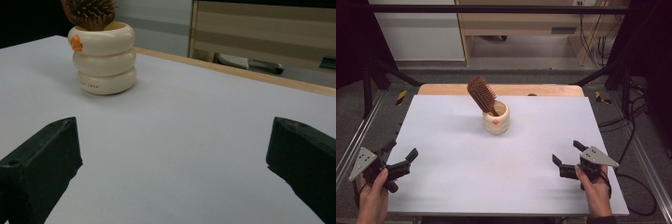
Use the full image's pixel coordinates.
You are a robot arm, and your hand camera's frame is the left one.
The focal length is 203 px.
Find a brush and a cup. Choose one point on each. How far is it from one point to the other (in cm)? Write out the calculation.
Brush: at (90, 14), depth ≈ 30.5 cm
Cup: at (102, 58), depth ≈ 29.9 cm
Gap across the image ≈ 7.2 cm
Depth gap = 30.5 - 29.9 = 0.6 cm
Straight-line distance = √(gap across the image² + depth gap²) = √(7.2² + 0.6²) = 7.2 cm
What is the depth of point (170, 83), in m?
0.37
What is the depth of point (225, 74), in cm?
40.9
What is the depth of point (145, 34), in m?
1.65
